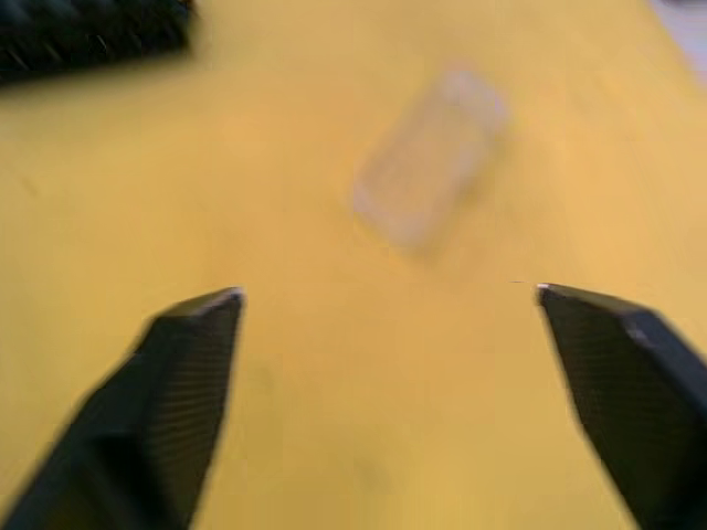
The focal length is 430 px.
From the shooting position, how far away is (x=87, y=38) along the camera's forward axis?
17.8 centimetres

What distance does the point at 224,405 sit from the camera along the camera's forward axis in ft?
0.29

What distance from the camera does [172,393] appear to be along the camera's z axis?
0.209ft

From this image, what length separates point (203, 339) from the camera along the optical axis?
77 mm

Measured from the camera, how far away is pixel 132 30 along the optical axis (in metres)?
0.18

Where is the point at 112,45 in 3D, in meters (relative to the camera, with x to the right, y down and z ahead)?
(-0.104, -0.093, 0.184)

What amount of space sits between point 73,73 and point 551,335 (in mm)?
213

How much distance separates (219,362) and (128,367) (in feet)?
0.08

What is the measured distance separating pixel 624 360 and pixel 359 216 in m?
0.13

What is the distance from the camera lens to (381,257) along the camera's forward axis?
18.5 cm

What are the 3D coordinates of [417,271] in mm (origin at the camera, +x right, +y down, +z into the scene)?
(28, 5, 185)

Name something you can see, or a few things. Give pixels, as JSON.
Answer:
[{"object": "cover", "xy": [429, 158]}]

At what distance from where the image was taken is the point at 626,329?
70mm

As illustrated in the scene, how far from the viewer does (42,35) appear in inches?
6.70

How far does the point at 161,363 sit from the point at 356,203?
0.452ft

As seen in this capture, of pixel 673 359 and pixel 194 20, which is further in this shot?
pixel 194 20
